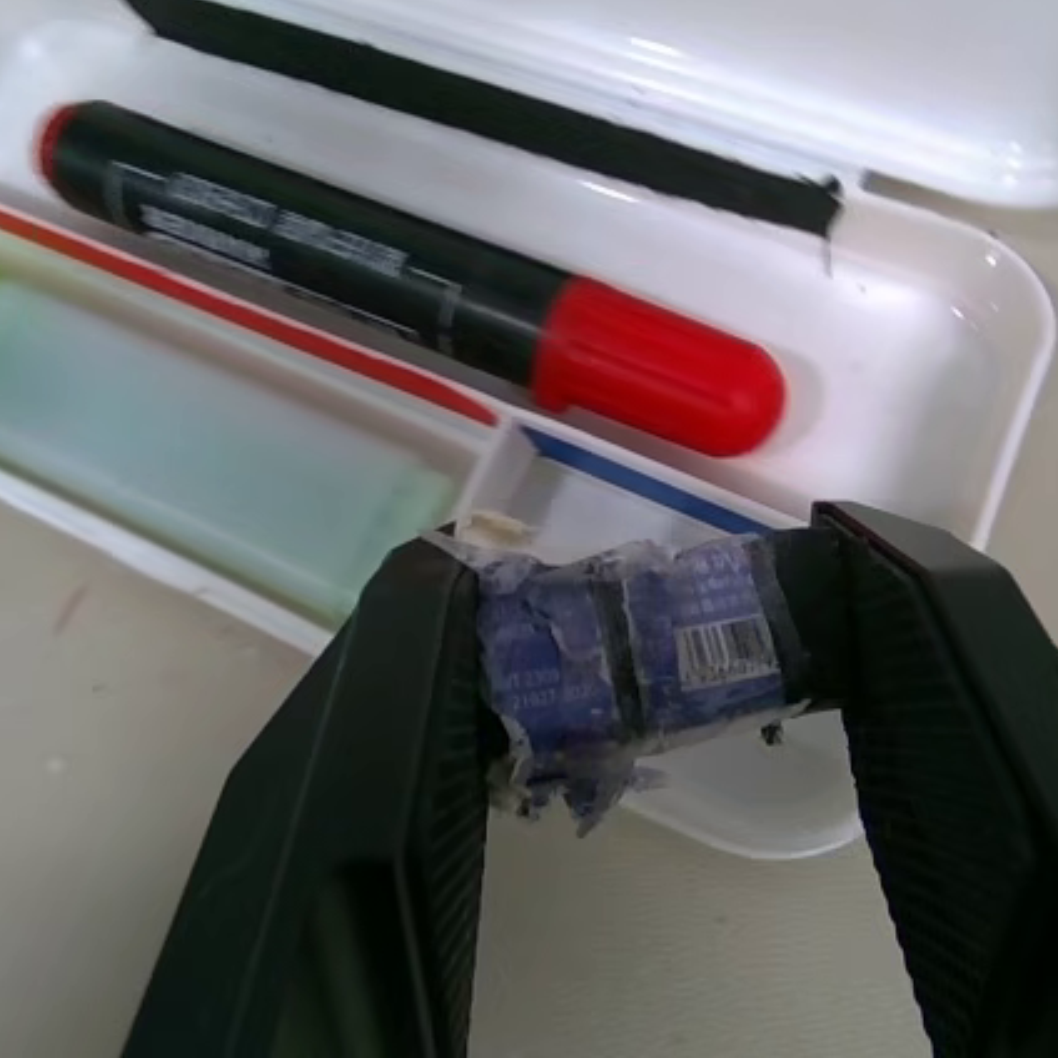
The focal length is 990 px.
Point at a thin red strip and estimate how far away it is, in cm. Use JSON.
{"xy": [168, 275], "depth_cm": 15.1}
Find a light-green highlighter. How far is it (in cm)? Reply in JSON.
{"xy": [118, 395], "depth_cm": 15.1}
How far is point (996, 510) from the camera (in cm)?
14.2
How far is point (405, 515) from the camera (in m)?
0.143
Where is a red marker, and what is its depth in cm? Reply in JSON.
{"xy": [420, 285], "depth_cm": 14.7}
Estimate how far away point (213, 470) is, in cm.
14.7
